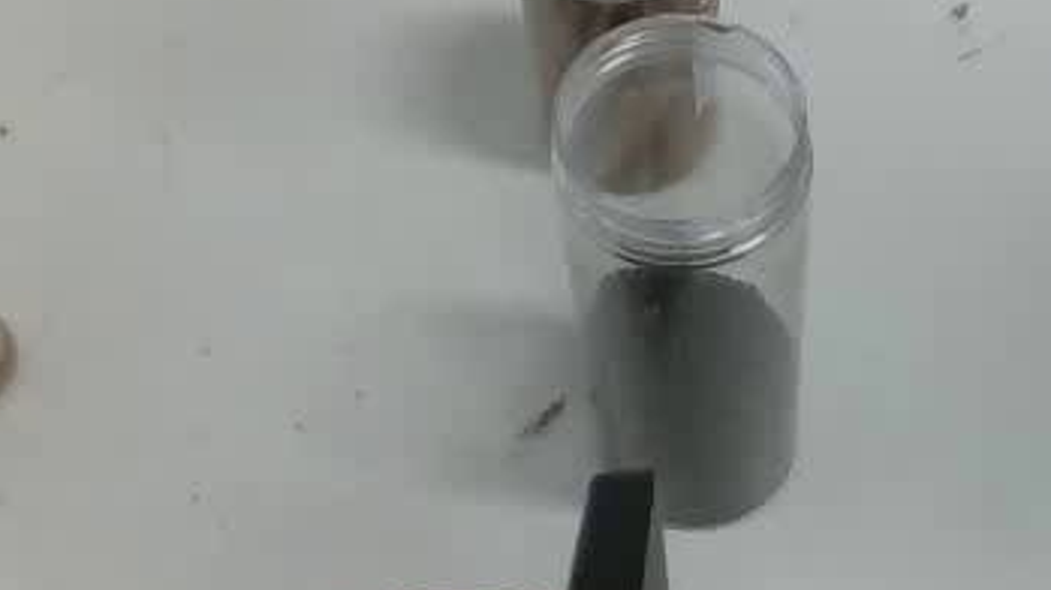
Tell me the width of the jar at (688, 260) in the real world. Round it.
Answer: approx. 6 cm
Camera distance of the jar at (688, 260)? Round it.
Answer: approx. 43 cm
